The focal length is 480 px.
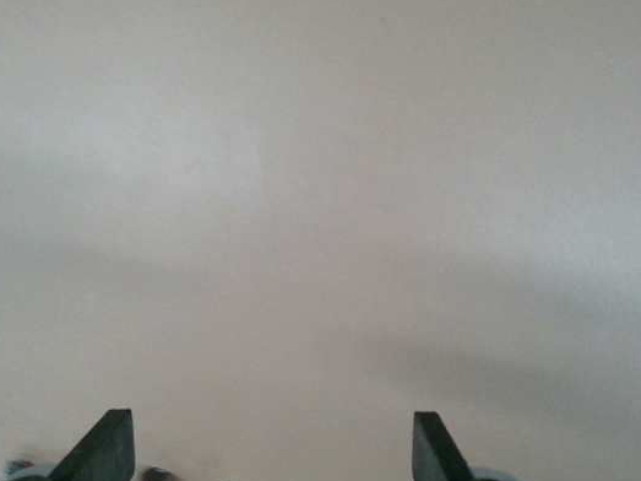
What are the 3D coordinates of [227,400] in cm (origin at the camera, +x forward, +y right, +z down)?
(45.4, -9.1, 15.6)

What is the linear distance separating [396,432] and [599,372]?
7.62 inches

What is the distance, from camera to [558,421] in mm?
440

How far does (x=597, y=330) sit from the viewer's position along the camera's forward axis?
1.423 feet

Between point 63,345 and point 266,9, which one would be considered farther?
point 63,345

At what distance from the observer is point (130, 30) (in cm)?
43.6

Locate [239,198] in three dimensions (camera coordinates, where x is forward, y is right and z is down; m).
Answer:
(0.441, -0.075, -0.039)

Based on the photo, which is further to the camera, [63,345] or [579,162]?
[63,345]

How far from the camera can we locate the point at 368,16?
426 millimetres

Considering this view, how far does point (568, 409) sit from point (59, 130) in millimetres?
544

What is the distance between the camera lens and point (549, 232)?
430 mm

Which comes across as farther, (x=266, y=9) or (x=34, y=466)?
(x=34, y=466)

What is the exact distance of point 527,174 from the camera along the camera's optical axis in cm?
42.8

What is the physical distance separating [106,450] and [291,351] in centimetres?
32.8

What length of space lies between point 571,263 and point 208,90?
364mm

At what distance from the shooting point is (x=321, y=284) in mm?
442

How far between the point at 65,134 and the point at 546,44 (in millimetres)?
443

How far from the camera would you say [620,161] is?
0.424 meters

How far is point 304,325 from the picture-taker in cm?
44.6

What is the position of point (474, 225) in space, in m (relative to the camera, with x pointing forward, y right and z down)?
(0.433, 0.139, -0.014)

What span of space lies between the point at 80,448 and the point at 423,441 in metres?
0.095
